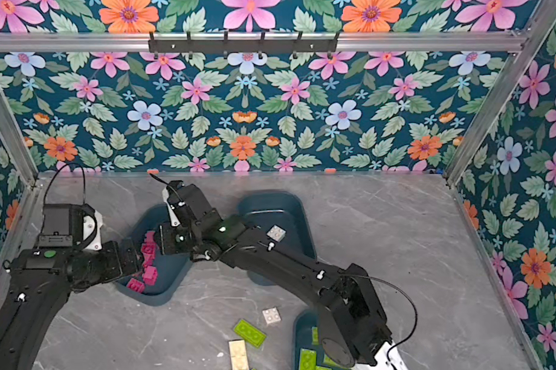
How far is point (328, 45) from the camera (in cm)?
93.1
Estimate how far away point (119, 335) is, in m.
0.939
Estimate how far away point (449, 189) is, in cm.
123.9
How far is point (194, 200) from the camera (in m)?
0.768
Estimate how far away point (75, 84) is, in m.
1.043
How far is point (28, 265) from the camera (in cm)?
59.1
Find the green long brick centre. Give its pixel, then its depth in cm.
(308, 364), 88.4 cm
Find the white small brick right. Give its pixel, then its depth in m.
(271, 316), 0.950 m
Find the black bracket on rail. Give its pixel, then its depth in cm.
(226, 47), 93.3 cm
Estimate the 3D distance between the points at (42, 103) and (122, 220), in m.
0.346
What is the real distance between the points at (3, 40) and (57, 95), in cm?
15.8
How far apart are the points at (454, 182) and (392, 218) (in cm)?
27.6
